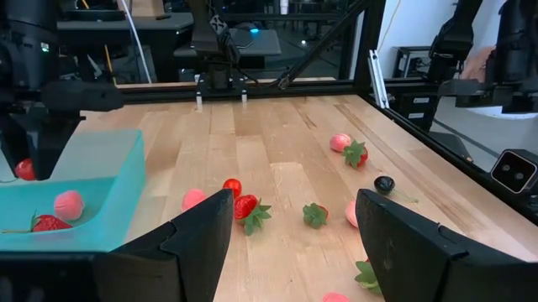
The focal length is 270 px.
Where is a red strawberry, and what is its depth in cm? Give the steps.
Pixel: (356, 151)
Edges: (355, 141), (355, 167)
Size in pixels = 167 - 141 = 26 px
Real size ≈ 3.9 cm
Depth = focal length · real size / size in pixels = 270 · 3.9 / 26 = 40.5 cm
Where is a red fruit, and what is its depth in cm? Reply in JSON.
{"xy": [25, 173], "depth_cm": 28.7}
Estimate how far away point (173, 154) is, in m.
0.43
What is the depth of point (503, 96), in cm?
34.9
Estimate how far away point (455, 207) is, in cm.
33.0
